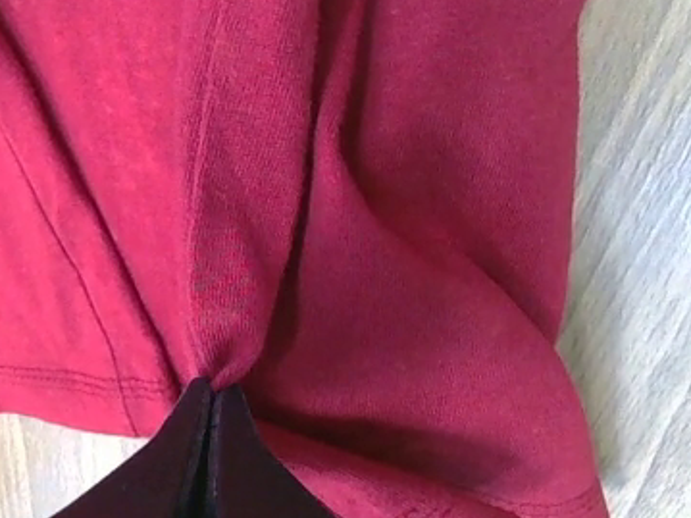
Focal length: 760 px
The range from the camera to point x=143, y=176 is 210 mm.
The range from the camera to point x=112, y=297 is 235 mm.
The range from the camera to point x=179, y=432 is 109 mm.
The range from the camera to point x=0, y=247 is 244 mm.
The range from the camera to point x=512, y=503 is 194 mm.
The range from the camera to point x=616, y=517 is 223 mm.
